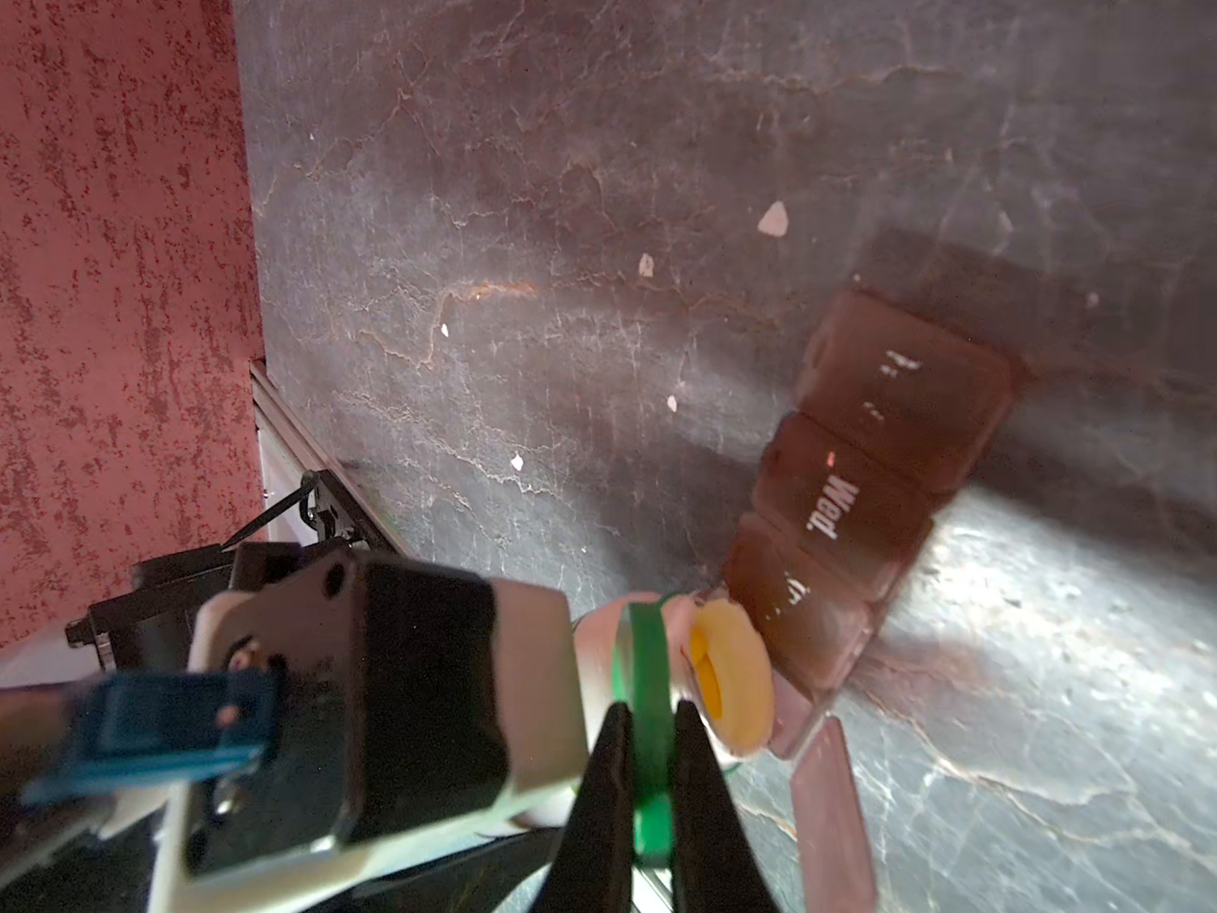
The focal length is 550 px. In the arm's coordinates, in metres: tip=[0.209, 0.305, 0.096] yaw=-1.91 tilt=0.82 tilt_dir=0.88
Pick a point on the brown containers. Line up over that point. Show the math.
Brown containers: at (870, 475)
Where the gripper would land: (638, 738)
Offset right in the image: about 0.012 m
Offset up in the image: about 0.034 m
Image right, in the arm's axes = (cos(yaw), sin(yaw)) = (cos(-1.91), sin(-1.91)) = (-0.333, -0.943)
Image up, in the arm's axes = (-sin(yaw), cos(yaw)) = (0.943, -0.333)
Move = offset right * image right + offset up * image up = 0.012 * (-0.333, -0.943) + 0.034 * (0.943, -0.333) = (0.028, -0.023) m
New position = tip + move = (0.209, 0.305) + (0.028, -0.023) = (0.237, 0.282) m
Length of the move = sqrt(0.028^2 + (-0.023)^2) = 0.036 m
Lined up already (within 0.02 m)? 0.036 >= 0.02, so no
